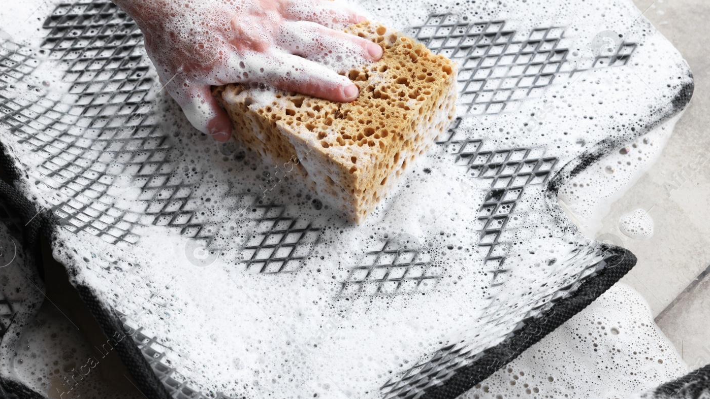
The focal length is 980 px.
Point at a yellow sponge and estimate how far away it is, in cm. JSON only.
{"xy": [355, 127], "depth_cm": 69.2}
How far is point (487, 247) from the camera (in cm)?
71.8
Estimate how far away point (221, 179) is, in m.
0.754
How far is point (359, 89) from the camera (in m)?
0.710
